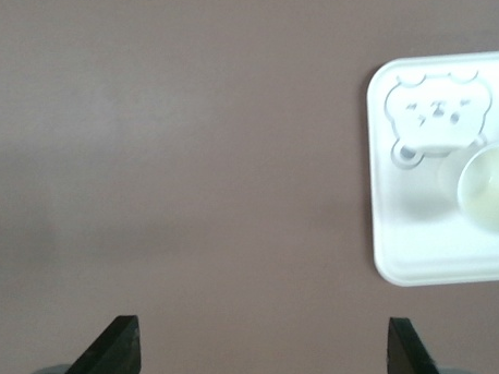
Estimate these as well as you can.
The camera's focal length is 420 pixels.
Is the tray at pixel (397, 242) still farther away than 50 cm along the line the tool tip is pointing? No
Checking: how far is the bear at pixel (439, 118) from my camera right now? Answer in cm. 40.8 cm
how much do we translate the arm in the plane at right angles to the fingers to target the bear at pixel (439, 118)
Answer in cm. 15.5 cm to the right, 10.0 cm up
Is the tray at pixel (397, 242) right of the gripper or left of it? Right
